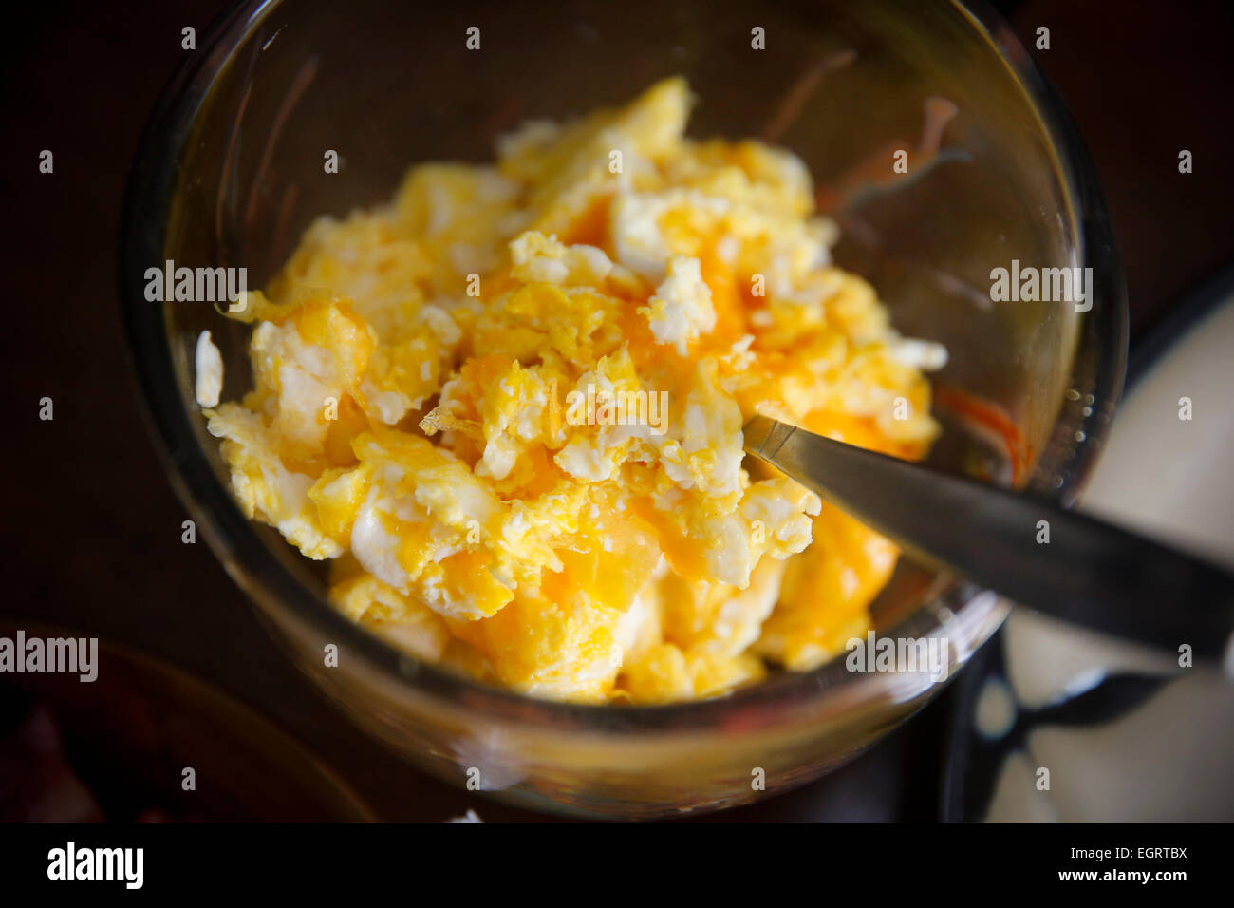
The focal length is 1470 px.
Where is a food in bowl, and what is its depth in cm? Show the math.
Position in the image: (580, 413)
Endpoints: (204, 394), (932, 431)
Size in pixels = sqrt((932 - 204)^2 + (431 - 394)^2) = 729 px
True size ≈ 8.0 cm
Depth = focal length * true size / size in pixels = 1470 * 8.0 / 729 = 16.1 cm
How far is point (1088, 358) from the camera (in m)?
0.153
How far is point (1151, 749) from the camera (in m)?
0.196
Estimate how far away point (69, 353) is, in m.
0.206
